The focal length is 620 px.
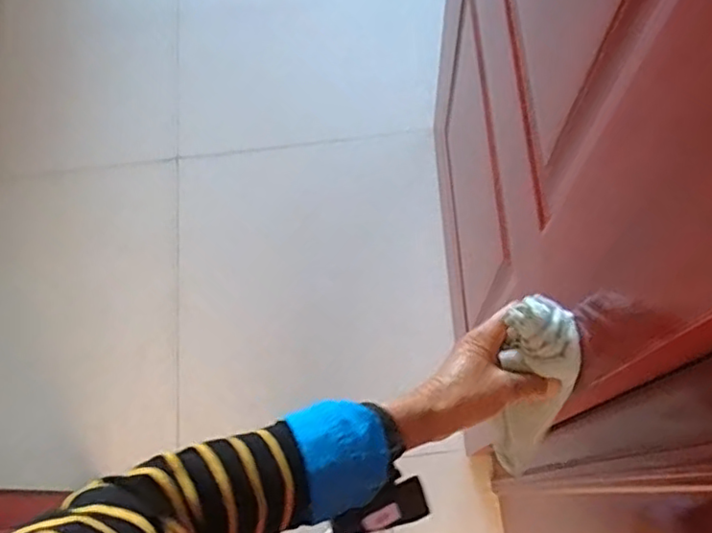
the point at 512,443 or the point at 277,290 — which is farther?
the point at 277,290

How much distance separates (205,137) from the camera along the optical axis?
179.3 centimetres

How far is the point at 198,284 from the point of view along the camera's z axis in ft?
5.234

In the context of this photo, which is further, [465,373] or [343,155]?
[343,155]

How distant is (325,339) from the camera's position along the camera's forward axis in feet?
5.333

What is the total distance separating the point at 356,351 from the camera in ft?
5.305

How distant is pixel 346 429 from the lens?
40.9 cm

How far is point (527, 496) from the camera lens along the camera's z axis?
1203 mm

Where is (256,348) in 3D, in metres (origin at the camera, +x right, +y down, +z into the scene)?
(-0.256, 0.212, 1.615)

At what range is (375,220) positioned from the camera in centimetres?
162.0

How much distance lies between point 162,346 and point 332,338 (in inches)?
16.78

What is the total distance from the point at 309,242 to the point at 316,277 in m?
0.095

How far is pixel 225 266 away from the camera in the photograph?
162.0cm

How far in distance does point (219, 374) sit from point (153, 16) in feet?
3.438

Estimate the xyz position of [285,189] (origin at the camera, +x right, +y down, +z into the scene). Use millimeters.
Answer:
(-184, -202, 1631)

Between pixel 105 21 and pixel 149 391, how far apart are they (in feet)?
3.431

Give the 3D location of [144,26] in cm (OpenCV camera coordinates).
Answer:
(-60.5, -68.9, 180.8)

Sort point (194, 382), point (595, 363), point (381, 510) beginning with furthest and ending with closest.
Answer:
1. point (194, 382)
2. point (595, 363)
3. point (381, 510)

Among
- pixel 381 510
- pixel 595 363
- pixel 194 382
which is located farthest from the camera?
pixel 194 382

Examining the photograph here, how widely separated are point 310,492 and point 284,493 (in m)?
0.017

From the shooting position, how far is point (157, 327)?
62.78 inches

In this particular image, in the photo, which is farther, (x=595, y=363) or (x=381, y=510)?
(x=595, y=363)

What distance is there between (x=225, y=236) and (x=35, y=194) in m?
0.507
